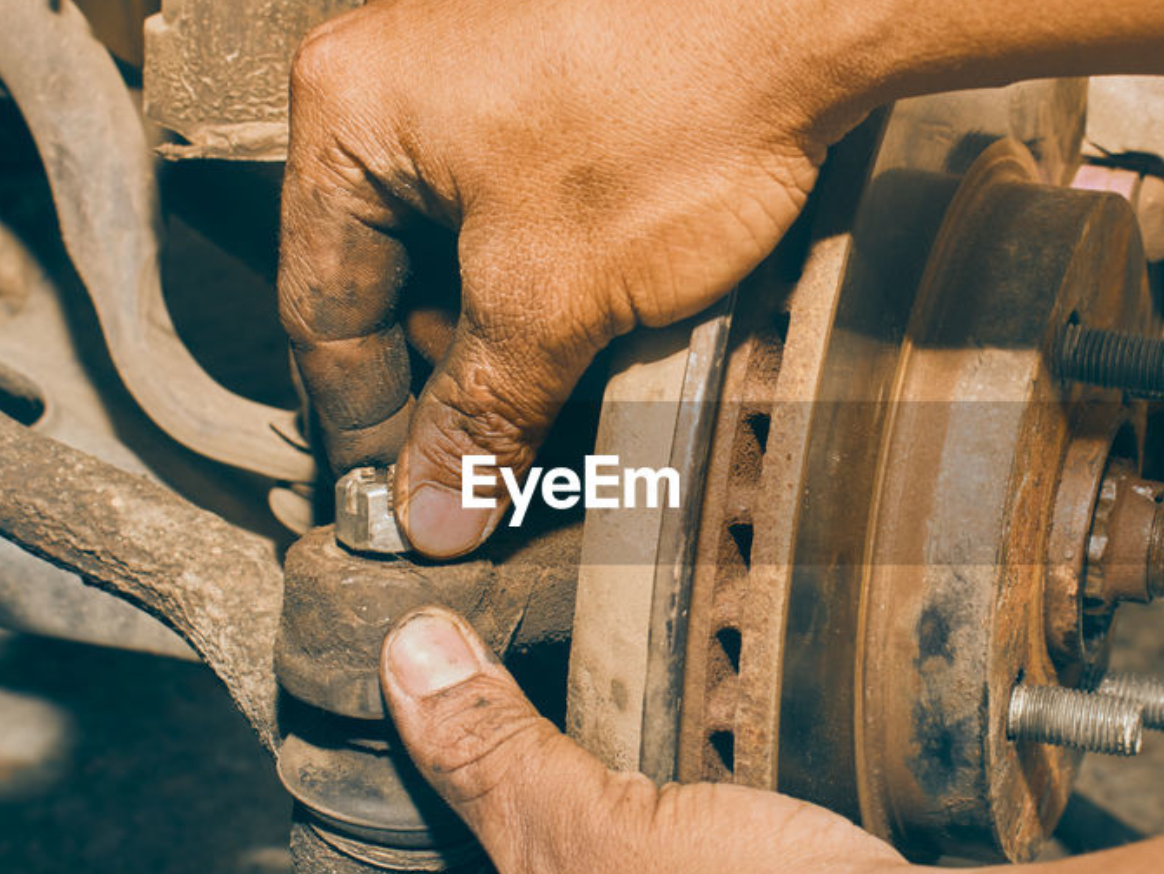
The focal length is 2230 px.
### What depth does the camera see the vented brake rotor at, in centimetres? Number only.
54.0

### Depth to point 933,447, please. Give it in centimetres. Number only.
53.6

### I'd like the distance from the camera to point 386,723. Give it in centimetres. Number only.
52.2

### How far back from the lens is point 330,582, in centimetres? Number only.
50.8

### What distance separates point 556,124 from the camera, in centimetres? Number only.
47.6

